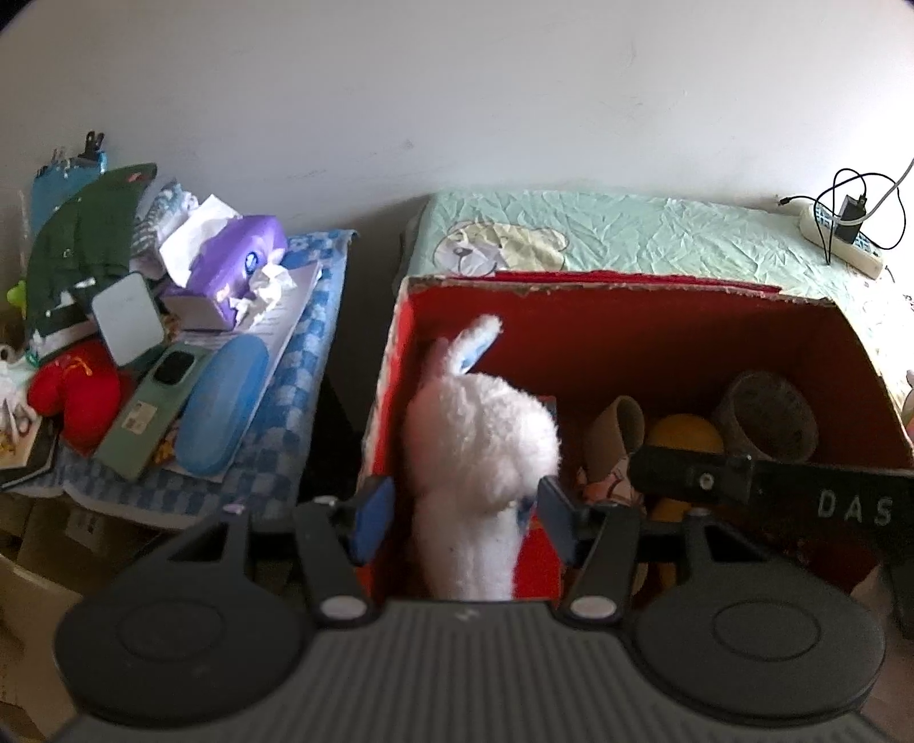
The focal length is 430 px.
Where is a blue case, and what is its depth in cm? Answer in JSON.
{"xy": [223, 400], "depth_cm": 32.2}
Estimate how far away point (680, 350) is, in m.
0.25
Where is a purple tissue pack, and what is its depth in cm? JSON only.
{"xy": [240, 258], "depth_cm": 41.2}
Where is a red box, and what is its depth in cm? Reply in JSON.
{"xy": [657, 298], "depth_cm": 22.2}
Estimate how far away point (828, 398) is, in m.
0.22
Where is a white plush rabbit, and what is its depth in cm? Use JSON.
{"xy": [486, 458], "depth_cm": 16.3}
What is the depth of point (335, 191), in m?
0.57
